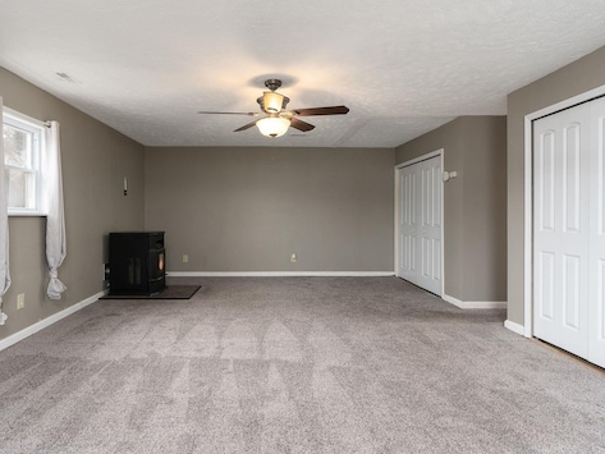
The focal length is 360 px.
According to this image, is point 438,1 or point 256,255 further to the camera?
point 256,255

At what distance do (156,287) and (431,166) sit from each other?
4.44 m

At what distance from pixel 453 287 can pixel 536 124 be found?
2244 mm

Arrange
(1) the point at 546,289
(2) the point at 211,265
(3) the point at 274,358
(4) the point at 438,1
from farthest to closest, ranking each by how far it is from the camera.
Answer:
(2) the point at 211,265, (1) the point at 546,289, (3) the point at 274,358, (4) the point at 438,1

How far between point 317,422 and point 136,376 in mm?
1345

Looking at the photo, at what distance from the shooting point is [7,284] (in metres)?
2.70

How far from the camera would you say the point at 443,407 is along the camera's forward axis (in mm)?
2245

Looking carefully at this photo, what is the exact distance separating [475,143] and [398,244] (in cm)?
269

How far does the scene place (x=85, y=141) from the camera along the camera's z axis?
422 centimetres

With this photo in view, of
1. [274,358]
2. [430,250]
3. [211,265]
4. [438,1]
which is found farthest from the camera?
[211,265]

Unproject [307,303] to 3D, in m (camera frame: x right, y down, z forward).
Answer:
(0.05, 1.00, 4.75)

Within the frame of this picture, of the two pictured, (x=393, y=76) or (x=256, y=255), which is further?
(x=256, y=255)

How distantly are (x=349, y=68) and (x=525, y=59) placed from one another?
53.7 inches

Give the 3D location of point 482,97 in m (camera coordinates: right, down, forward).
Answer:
(1.89, -1.37, 3.92)

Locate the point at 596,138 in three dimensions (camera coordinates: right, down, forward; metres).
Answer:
(2.22, -0.68, 2.89)

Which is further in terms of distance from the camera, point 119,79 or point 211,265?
point 211,265

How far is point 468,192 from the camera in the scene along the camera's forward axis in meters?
4.65

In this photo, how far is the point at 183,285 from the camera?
5738mm

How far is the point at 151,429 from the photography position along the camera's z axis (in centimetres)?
188

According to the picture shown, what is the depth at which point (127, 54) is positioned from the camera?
8.57ft

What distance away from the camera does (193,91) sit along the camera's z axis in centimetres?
348

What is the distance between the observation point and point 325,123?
4947 mm

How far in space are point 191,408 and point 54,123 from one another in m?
3.11
